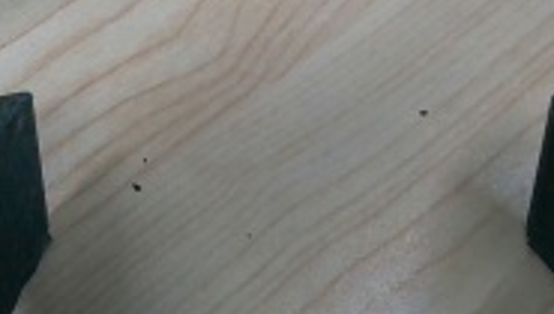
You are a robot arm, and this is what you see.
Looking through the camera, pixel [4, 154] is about 7.6 centimeters away.
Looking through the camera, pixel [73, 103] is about 10.9 centimeters away.
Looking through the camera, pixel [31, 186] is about 8.3 centimeters away.
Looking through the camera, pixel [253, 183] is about 10.5 centimeters away.
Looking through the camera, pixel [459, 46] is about 11.9 centimeters away.
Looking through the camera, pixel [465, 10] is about 12.2 centimeters away.
